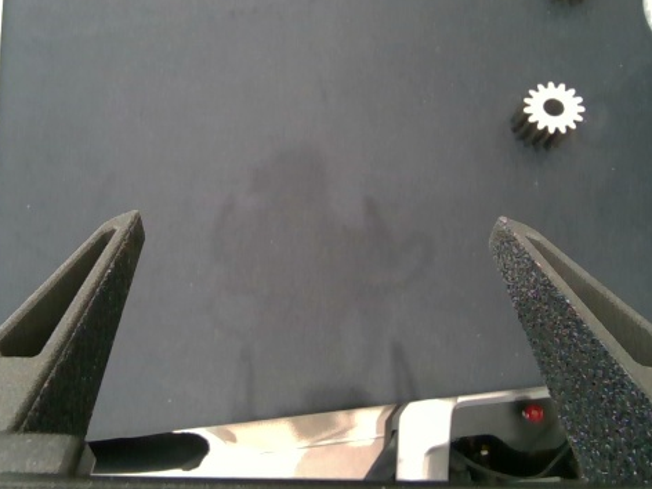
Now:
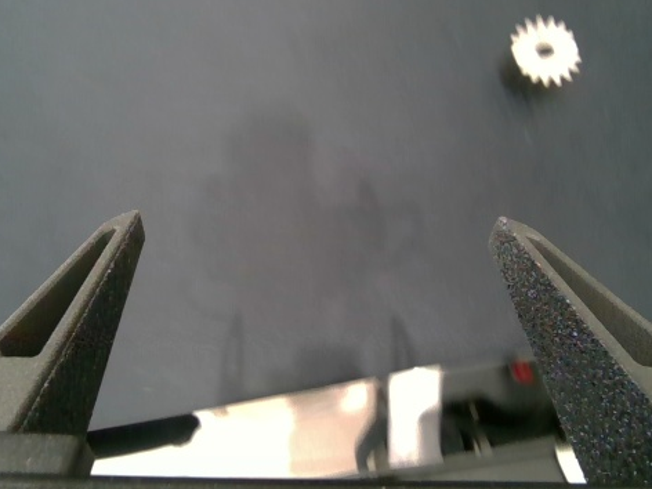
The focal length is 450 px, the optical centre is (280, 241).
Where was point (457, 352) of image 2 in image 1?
[466, 385]
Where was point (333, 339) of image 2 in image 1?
[345, 364]
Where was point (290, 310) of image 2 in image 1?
[305, 334]
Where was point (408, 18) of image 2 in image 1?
[426, 70]
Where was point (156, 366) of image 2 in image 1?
[175, 381]
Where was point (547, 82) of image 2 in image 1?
[553, 130]
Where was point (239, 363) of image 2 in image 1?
[254, 383]
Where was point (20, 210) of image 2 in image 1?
[57, 226]
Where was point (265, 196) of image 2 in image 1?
[287, 226]
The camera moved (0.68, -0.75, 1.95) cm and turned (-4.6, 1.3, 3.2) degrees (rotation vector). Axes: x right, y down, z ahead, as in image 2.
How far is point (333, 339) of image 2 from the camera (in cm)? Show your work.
Same point in image 1: (345, 364)
Lens distortion: small
With the camera's turn undone = (345, 364) rotated by (4.6, -1.3, -3.2) degrees = (339, 322)
Shift in y = 322 − 339 = -17 px
Pixels from centre = 322 − 241 = 81 px
Depth = (focal length × move down − pixels from centre × move ahead) ÷ shift = (450 × (-0.75) − 81 × 1.95) ÷ (-17) = (-337.5 − 157.95) ÷ (-17) = -495.45 ÷ (-17) = 29.1 cm
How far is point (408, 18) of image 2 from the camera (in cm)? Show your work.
Same point in image 1: (426, 70)
Lens distortion: small
With the camera's turn undone = (426, 70) rotated by (4.6, -1.3, -3.2) degrees = (409, 21)
Shift in y = 21 − 18 = 3 px, too small to triangulate
Estimated depth ≈ 34.2 cm
